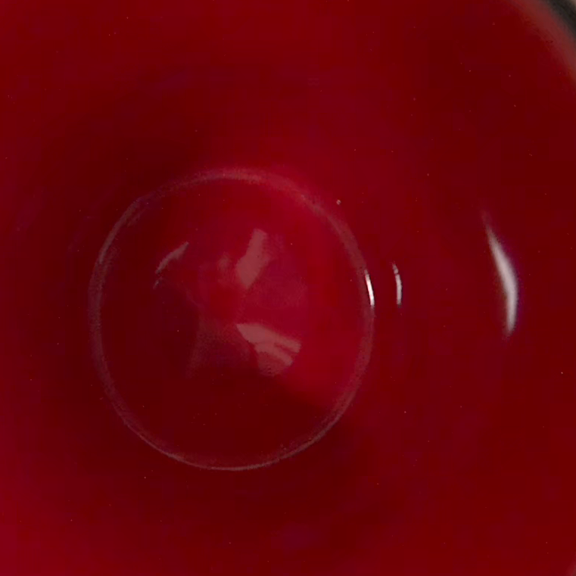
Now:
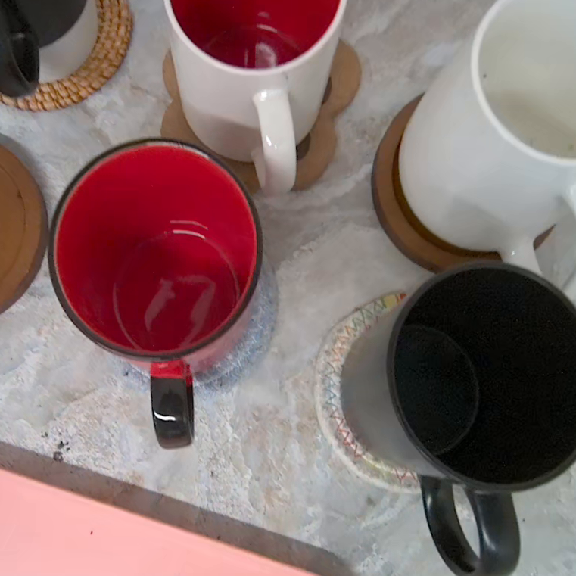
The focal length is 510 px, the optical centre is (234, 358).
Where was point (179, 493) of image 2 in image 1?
out of view
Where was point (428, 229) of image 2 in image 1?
out of view
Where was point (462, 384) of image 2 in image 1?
out of view
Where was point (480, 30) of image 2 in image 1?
out of view
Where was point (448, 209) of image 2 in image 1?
out of view
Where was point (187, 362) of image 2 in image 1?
out of view
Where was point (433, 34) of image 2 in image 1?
out of view
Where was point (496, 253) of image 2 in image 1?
out of view
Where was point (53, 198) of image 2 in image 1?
out of view
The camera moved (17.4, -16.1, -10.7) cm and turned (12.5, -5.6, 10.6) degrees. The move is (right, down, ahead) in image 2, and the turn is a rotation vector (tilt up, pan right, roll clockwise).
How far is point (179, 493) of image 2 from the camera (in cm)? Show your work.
Match in image 1: out of view, so can't triangulate
Estimated depth ≈ 28.9 cm
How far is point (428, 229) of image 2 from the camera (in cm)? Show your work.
Match in image 1: out of view, so can't triangulate
Estimated depth ≈ 29.1 cm
